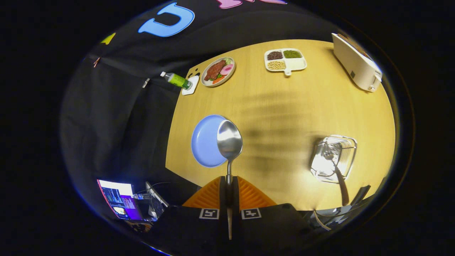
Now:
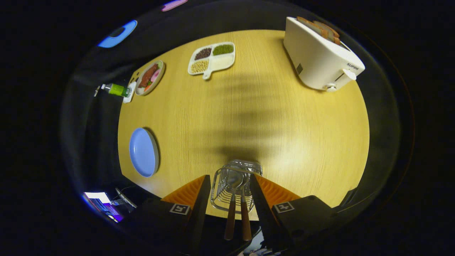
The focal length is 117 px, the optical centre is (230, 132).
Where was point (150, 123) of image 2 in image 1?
[223, 112]
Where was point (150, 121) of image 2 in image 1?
[223, 110]
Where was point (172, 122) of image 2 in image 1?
[255, 111]
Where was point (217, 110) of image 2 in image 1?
[303, 102]
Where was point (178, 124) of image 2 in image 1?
[262, 112]
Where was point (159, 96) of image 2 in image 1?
[234, 88]
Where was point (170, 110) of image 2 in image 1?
[251, 100]
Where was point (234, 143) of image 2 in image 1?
[319, 129]
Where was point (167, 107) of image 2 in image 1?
[247, 98]
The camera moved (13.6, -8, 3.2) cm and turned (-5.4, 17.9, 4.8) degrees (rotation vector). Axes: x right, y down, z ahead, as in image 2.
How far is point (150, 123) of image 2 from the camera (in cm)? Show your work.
Same point in image 1: (223, 112)
Lens distortion: too large to triangulate
Depth ≈ 37.0 cm
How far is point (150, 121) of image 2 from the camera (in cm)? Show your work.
Same point in image 1: (223, 110)
Lens distortion: too large to triangulate
Depth ≈ 37.1 cm
